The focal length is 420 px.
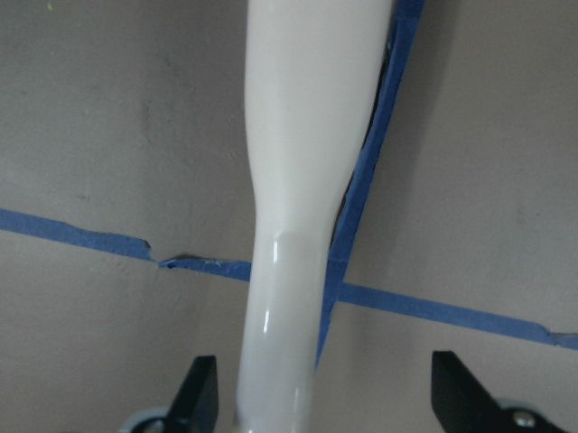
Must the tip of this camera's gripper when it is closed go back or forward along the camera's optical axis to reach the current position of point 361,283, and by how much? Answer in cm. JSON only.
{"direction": "forward", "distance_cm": 3.2}

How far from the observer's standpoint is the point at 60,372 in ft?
0.694

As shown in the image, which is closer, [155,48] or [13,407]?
[155,48]

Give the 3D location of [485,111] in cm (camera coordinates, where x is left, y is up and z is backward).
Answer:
(-7.8, 4.3, -16.7)

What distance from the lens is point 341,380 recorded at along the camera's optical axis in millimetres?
210

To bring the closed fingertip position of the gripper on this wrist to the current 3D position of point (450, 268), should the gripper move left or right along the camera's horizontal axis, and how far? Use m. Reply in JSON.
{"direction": "right", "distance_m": 0.060}

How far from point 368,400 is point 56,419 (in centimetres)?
16.5

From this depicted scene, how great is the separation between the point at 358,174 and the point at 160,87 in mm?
88

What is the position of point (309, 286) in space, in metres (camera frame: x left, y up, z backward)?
(-0.006, -0.020, -0.126)

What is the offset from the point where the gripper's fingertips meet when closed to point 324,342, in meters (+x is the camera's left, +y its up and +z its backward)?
(-0.004, -0.002, -0.042)

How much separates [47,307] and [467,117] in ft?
0.679

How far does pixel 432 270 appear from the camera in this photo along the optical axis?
0.190m

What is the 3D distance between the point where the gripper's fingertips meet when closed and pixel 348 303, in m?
0.042

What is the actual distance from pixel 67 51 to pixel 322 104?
0.113 meters

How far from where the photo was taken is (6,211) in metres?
0.184

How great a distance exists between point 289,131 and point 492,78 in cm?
9.6

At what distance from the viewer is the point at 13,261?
19.2 cm

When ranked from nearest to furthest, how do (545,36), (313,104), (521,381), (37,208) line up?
(313,104), (545,36), (37,208), (521,381)

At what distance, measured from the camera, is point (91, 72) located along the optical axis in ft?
0.543

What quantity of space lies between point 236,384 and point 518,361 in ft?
0.460

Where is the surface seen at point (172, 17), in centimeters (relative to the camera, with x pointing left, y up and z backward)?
(4.4, 7.6, -15.9)

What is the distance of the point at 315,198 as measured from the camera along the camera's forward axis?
0.399ft

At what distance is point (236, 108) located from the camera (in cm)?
16.9

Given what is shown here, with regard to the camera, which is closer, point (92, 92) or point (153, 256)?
point (92, 92)

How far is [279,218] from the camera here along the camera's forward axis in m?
0.126

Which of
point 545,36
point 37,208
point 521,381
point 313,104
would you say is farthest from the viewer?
point 521,381
